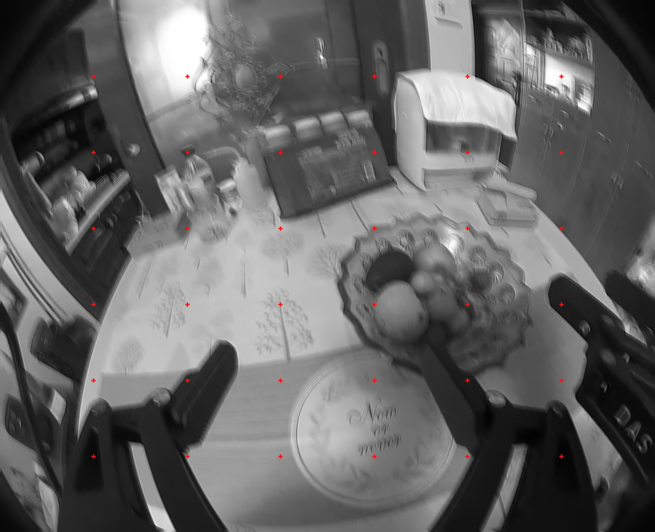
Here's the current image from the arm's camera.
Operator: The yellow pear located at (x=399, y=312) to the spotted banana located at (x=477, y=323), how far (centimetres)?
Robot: 10.9 cm.
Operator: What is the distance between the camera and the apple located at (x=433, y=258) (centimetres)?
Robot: 33.1 cm.
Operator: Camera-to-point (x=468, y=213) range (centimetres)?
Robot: 49.5 cm.
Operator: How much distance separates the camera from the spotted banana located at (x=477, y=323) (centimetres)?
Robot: 26.9 cm.
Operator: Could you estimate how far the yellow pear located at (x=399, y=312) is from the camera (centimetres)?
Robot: 26.9 cm.
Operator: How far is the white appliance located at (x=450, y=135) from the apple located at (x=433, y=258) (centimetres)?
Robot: 33.5 cm.
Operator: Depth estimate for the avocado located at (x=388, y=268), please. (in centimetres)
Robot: 32.2 cm.
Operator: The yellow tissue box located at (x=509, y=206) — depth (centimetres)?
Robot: 42.0 cm.
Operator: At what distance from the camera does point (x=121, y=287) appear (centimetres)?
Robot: 48.3 cm.
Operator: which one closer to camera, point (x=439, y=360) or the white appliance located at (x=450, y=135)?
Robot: Point (x=439, y=360).
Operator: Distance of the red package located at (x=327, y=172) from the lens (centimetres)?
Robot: 50.4 cm.
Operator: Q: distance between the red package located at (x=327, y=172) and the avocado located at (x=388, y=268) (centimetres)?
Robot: 29.0 cm.
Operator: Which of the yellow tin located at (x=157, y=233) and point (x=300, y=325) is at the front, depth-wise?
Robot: Point (x=300, y=325).
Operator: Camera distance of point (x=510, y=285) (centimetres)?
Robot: 29.7 cm.
